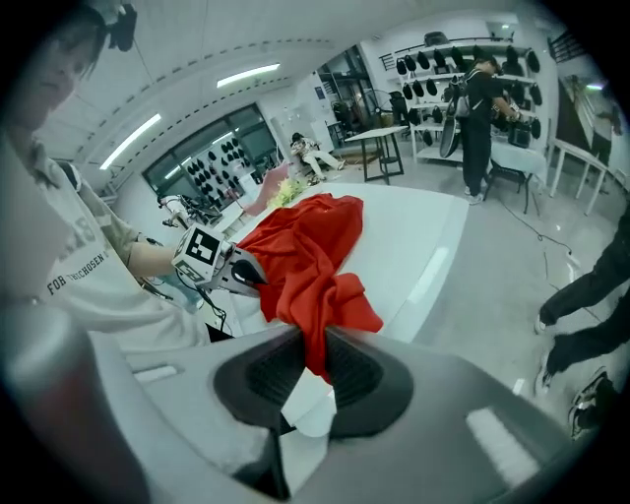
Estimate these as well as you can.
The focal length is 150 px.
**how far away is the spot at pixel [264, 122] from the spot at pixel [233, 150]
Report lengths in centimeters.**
Roughly 127.3 cm in a straight line.

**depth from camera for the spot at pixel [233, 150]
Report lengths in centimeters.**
Its depth is about 335.2 cm.

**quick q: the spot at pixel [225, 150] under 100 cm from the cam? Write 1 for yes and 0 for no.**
0

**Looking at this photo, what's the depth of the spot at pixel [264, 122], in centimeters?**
Looks like 346.7 cm.

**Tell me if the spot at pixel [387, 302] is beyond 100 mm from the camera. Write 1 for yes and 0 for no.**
1

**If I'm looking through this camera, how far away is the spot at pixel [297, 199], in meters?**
Around 0.683 m.

